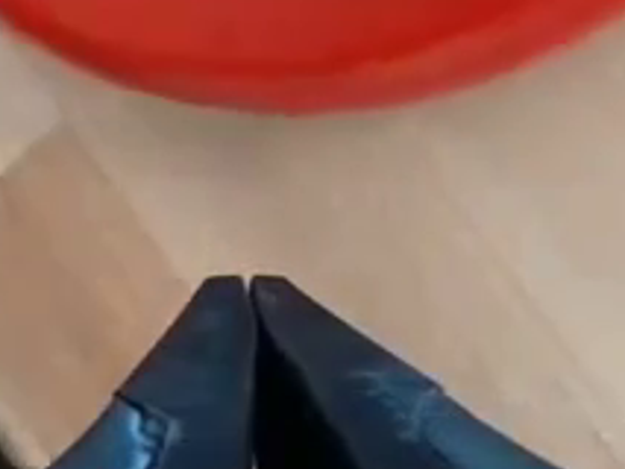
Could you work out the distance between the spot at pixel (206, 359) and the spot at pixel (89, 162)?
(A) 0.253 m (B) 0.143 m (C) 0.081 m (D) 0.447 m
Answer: C
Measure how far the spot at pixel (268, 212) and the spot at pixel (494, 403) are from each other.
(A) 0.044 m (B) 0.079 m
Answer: A
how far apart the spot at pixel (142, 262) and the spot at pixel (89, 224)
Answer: 0.011 m
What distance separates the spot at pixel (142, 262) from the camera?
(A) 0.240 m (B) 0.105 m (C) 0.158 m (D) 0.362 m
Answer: C
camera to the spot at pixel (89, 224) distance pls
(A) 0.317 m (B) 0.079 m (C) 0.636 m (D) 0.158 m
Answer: D
